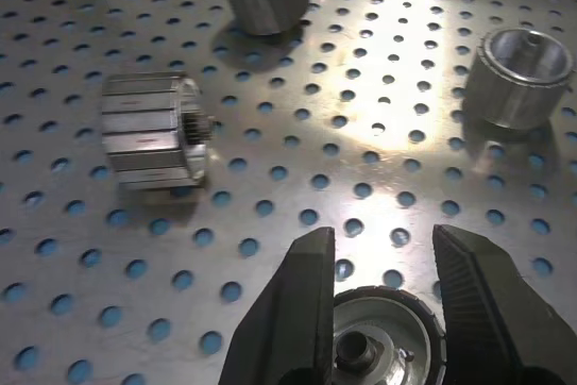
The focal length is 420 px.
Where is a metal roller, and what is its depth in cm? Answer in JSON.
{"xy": [523, 68], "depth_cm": 16.8}
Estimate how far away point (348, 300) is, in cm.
11.4
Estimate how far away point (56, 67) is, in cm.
18.7
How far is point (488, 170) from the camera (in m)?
0.159
